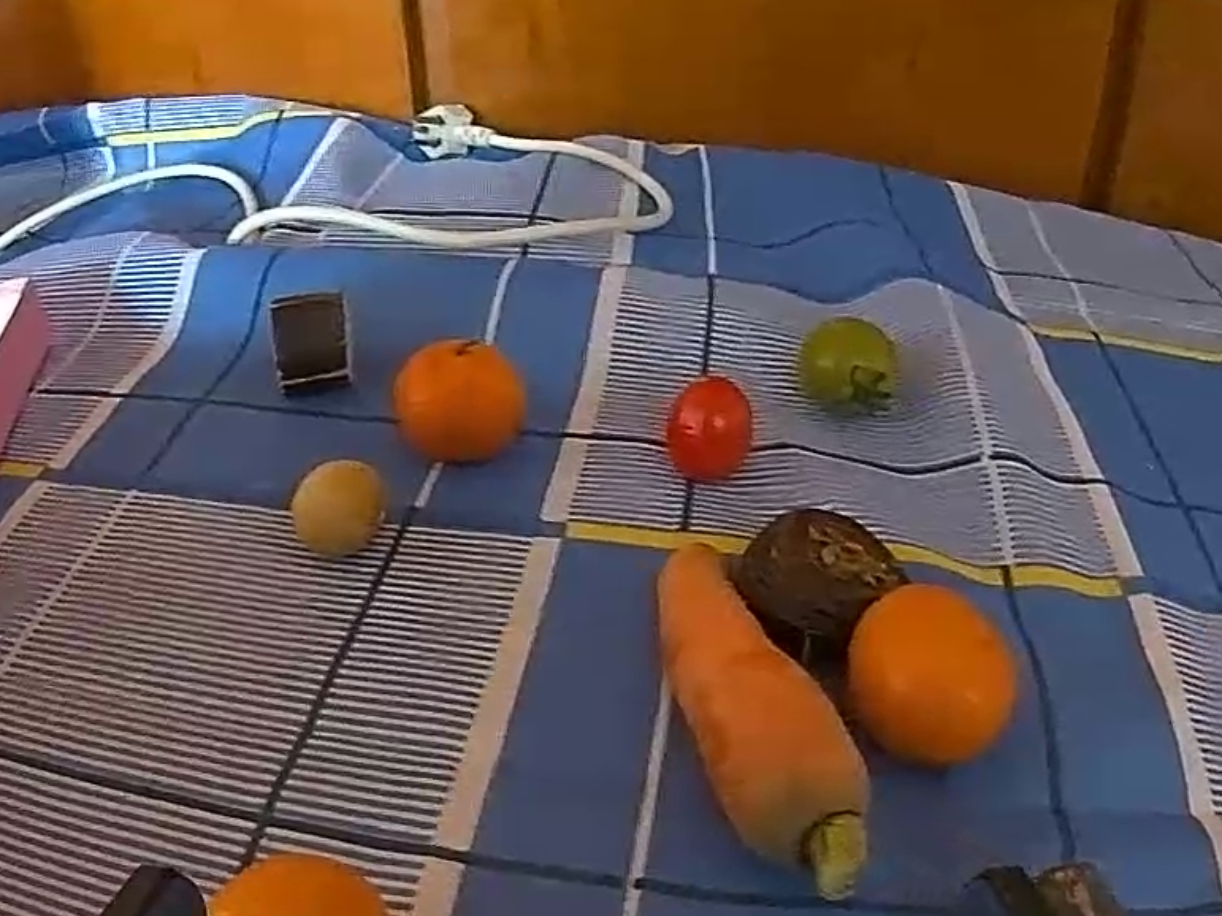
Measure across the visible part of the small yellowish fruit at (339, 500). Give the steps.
Physical span ≈ 2.6 cm
Edge pixels: (339, 460), (339, 557)
Span in the image = 557 − 460 = 97 px
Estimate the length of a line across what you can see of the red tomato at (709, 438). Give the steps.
Physical span ≈ 3.1 cm
Edge pixels: (709, 374), (709, 482)
Span in the image = 482 − 374 = 108 px
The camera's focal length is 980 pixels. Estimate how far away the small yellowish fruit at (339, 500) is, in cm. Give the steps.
Depth = focal length × physical span ÷ span in the image = 980 × 2.6 ÷ 97 = 26.3 cm
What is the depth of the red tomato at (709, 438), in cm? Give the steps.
Depth = focal length × physical span ÷ span in the image = 980 × 3.1 ÷ 108 = 28.1 cm
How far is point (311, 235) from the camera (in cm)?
37.2
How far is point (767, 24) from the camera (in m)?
0.436
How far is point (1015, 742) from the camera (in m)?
0.208
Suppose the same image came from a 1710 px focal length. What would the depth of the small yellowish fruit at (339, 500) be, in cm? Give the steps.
Depth = focal length × physical span ÷ span in the image = 1710 × 2.6 ÷ 97 = 45.8 cm
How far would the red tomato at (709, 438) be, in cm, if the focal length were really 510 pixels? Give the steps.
Depth = focal length × physical span ÷ span in the image = 510 × 3.1 ÷ 108 = 14.6 cm
